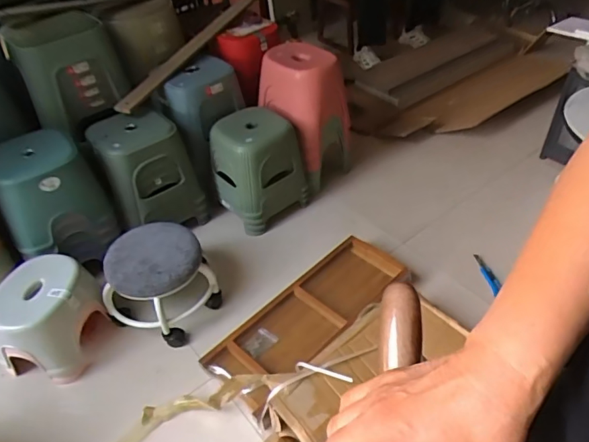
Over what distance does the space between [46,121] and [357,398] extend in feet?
5.75

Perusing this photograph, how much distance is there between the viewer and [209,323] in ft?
5.09

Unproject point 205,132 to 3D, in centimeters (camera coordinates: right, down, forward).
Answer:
(-32.9, -32.5, 179.6)

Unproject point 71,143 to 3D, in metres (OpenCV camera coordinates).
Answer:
(-0.662, -0.230, 1.448)

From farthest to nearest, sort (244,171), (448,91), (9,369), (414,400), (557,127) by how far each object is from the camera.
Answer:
1. (448,91)
2. (557,127)
3. (244,171)
4. (9,369)
5. (414,400)

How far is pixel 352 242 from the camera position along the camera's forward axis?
5.525ft

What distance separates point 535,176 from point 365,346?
112.9 cm

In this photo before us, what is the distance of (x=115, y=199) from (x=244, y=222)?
0.47 meters

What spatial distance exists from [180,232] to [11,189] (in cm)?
47.8

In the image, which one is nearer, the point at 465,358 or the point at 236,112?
the point at 465,358

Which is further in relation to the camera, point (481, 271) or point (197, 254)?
point (481, 271)

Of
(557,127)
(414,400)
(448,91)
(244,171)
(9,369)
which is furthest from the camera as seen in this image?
(448,91)

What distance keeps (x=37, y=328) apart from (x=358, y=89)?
74.52 inches

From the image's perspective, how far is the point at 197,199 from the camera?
1.81 m

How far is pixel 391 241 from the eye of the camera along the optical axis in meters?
2.04

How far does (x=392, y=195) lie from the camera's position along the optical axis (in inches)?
83.78

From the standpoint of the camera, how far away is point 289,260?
6.082 ft

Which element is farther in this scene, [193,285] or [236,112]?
[236,112]

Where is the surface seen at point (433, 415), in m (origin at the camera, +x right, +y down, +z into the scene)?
(0.074, 0.104, 0.261)

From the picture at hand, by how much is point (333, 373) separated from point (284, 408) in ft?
0.47

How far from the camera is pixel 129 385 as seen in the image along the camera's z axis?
134.3 centimetres

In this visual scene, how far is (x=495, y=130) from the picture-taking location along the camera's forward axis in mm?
2323

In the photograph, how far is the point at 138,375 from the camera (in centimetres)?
136.4
